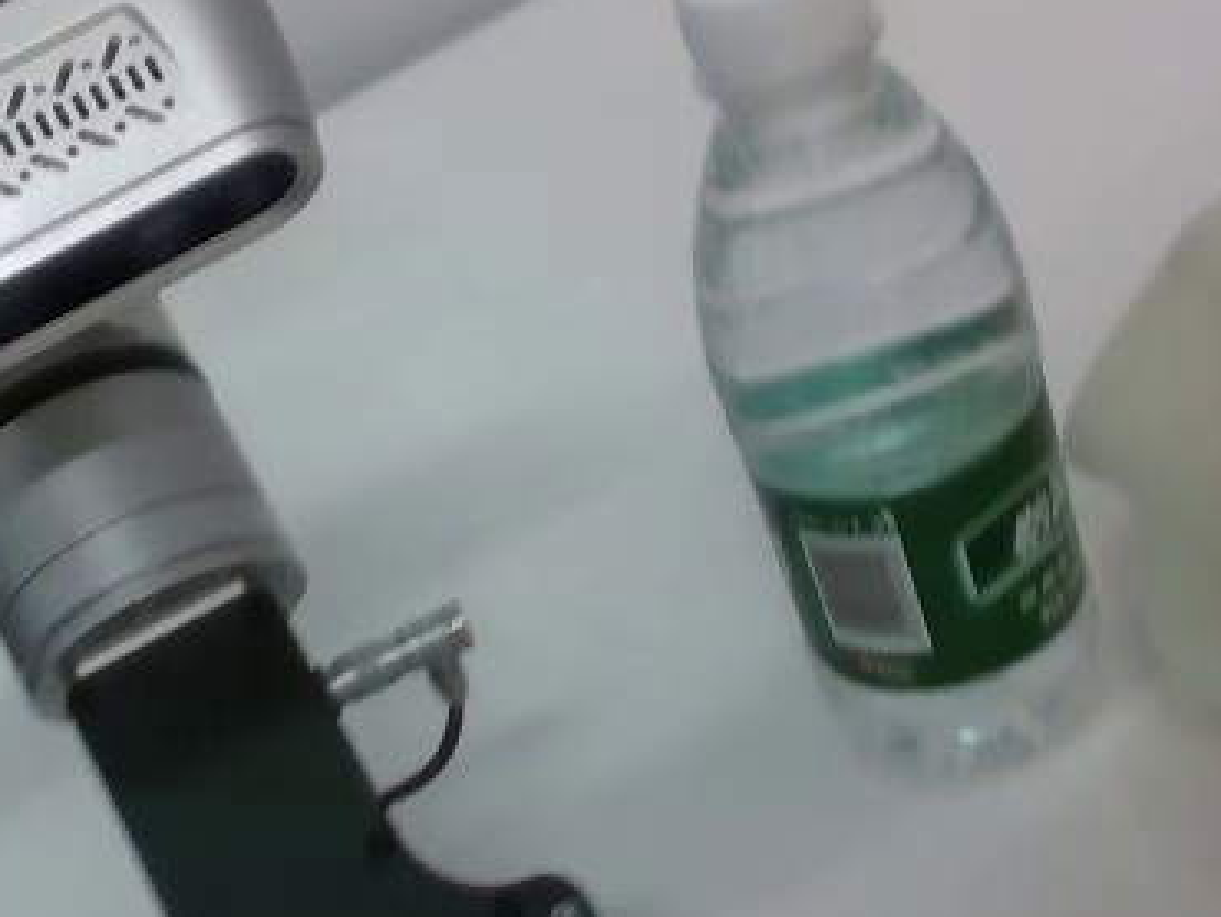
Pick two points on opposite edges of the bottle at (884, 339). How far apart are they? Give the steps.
Actual size: about 5.8 cm
Endpoints: (715, 382), (1032, 303)
Apparent size = sqrt((1032 - 715)^2 + (382 - 303)^2) = 327 px
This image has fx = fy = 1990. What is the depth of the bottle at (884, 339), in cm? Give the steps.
Depth = focal length * actual size / apparent size = 1990 * 5.8 / 327 = 35.3 cm
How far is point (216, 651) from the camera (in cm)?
34.3
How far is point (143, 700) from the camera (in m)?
0.343
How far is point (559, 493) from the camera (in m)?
0.554
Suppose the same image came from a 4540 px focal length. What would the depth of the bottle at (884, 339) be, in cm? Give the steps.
Depth = focal length * actual size / apparent size = 4540 * 5.8 / 327 = 80.5 cm
